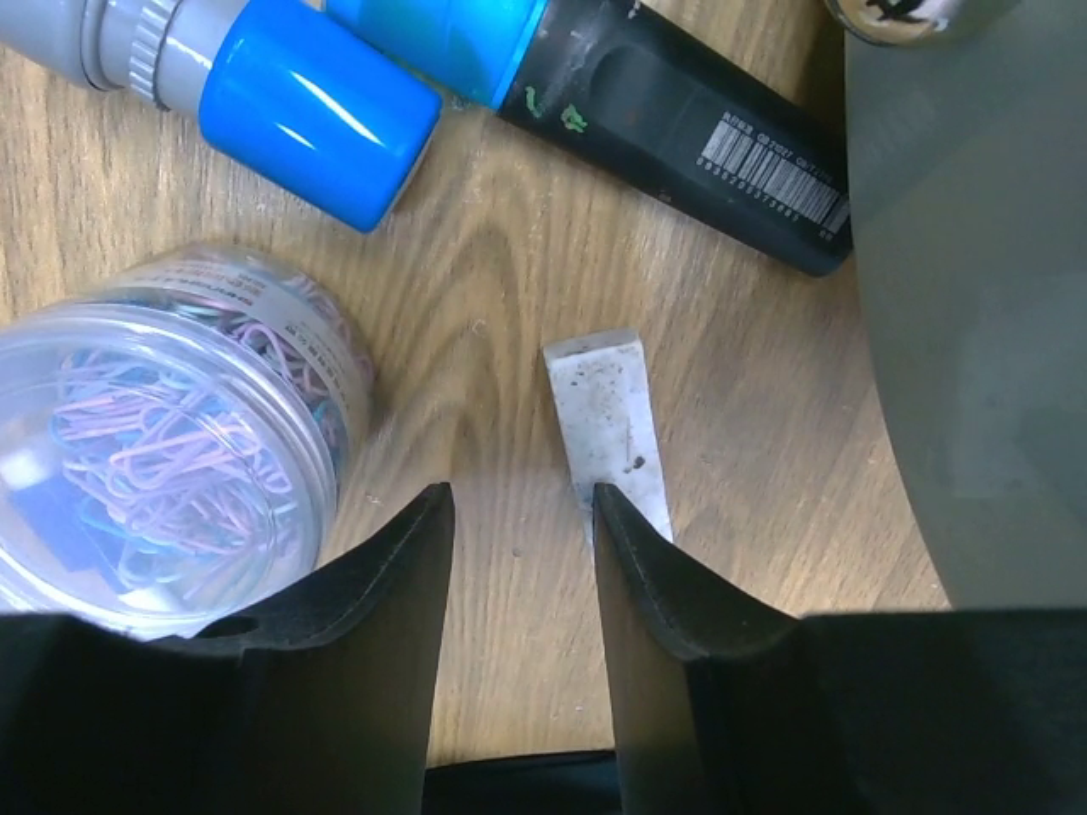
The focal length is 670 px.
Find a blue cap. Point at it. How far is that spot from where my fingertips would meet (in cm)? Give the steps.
Where the fingertips would meet: pixel (520, 499), depth ≈ 14.9 cm
Blue cap: pixel (303, 102), depth ≈ 10.0 cm
Forward = object depth − fingertip depth = 10.0 − 14.9 = -4.9 cm
Right of the fingertips ≈ -3.1 cm
Down from the fingertips ≈ -6.6 cm
Total distance = √(forward² + right² + down²) = √((-4.9)² + (-3.1)² + (-6.6)²) = 8.8 cm
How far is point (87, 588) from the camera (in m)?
0.098
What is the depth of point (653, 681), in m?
0.065
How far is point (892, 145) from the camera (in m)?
0.098
